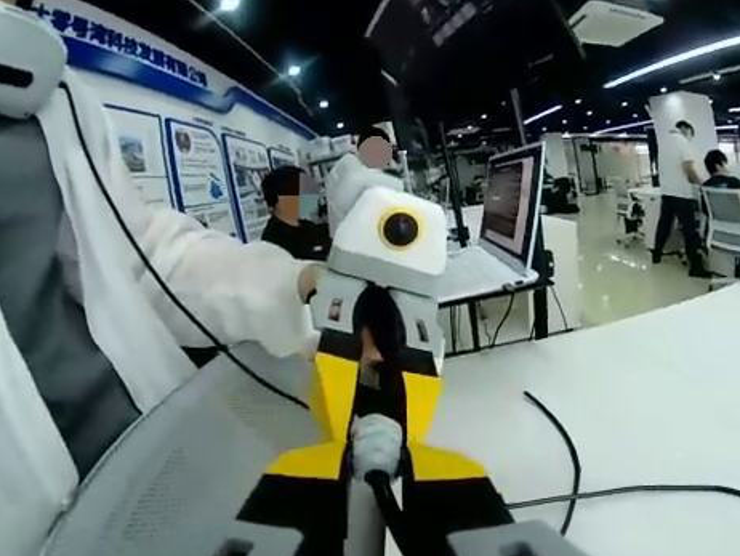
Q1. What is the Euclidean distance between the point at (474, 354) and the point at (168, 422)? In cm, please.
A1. ~55.1cm

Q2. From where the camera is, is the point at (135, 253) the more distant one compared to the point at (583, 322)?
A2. no

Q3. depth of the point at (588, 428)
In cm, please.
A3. ~35.2cm

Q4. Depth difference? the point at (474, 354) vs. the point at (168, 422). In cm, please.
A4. ~41.8cm

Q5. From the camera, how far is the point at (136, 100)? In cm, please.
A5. ~139.7cm

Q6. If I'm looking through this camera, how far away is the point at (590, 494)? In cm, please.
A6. ~25.3cm

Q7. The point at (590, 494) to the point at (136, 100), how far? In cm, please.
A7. ~233.4cm

